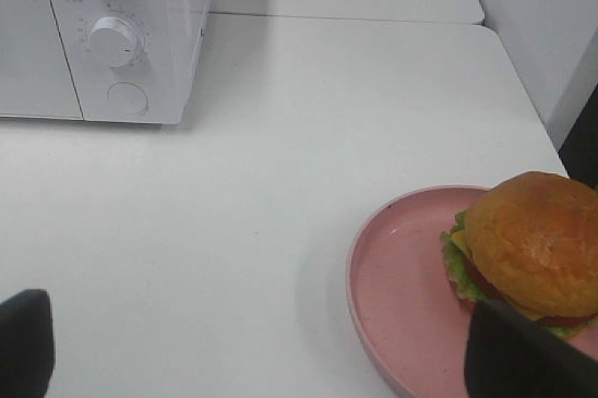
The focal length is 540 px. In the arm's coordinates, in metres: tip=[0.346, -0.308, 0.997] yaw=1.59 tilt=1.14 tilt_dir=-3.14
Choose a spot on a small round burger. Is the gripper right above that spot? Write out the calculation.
Small round burger: at (540, 243)
Going straight down, the gripper lands: below the image
Gap right in the image ≈ 0.164 m
Gap up in the image ≈ 0.131 m
Image right, in the arm's axes = (cos(yaw), sin(yaw)) = (cos(1.59), sin(1.59)) = (-0.019, 1.000)
Image up, in the arm's axes = (-sin(yaw), cos(yaw)) = (-1.000, -0.019)
Move = gap right · image right + gap up · image up = 0.164 · (-0.019, 1.000) + 0.131 · (-1.000, -0.019) = (-0.134, 0.162) m
Goal = tip + move = (0.346, -0.308) + (-0.134, 0.162) = (0.212, -0.146) m
Length of the move = √((-0.134)² + 0.162²) = 0.210 m
Lined up (within 0.02 m)? 0.210 ≥ 0.02, so no
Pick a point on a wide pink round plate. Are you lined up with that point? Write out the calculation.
Wide pink round plate: at (396, 275)
Going straight down, the gripper lands: below the image
Gap right in the image ≈ 0.110 m
Gap up in the image ≈ 0.172 m
Image right, in the arm's axes = (cos(yaw), sin(yaw)) = (cos(1.59), sin(1.59)) = (-0.019, 1.000)
Image up, in the arm's axes = (-sin(yaw), cos(yaw)) = (-1.000, -0.019)
Move = gap right · image right + gap up · image up = 0.110 · (-0.019, 1.000) + 0.172 · (-1.000, -0.019) = (-0.174, 0.107) m
Goal = tip + move = (0.346, -0.308) + (-0.174, 0.107) = (0.172, -0.201) m
Length of the move = √((-0.174)² + 0.107²) = 0.204 m
Lined up (within 0.02 m)? 0.204 ≥ 0.02, so no
